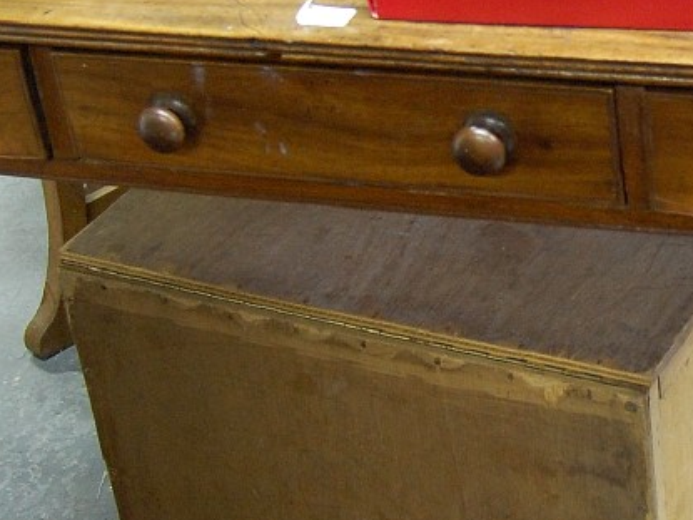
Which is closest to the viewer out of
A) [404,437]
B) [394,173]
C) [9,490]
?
[394,173]

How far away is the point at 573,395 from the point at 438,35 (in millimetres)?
421

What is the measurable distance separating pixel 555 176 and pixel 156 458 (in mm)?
725

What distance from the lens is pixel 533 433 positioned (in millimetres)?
1662

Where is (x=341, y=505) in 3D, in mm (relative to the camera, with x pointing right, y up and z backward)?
(-5, -238, -1829)

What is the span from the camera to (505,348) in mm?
1649

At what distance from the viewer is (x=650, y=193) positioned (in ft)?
4.36

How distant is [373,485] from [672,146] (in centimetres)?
61

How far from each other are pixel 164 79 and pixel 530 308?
431mm

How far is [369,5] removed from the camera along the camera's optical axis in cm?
137

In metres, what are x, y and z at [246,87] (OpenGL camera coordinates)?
(-0.07, 0.13, -1.42)

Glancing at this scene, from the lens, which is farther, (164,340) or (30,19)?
(164,340)

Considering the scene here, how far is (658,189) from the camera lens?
1325 mm

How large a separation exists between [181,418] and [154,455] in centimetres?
7

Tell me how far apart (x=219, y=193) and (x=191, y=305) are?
0.34 meters

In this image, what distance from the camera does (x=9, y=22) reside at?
145cm

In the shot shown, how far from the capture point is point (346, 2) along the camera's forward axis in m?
1.39

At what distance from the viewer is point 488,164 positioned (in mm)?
1347

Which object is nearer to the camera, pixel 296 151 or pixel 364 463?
pixel 296 151

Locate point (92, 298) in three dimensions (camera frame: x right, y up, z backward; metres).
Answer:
(-0.25, -0.04, -1.87)

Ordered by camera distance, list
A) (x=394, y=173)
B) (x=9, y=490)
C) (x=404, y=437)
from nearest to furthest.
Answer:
1. (x=394, y=173)
2. (x=404, y=437)
3. (x=9, y=490)

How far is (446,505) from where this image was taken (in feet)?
5.77

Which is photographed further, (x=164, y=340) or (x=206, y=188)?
(x=164, y=340)
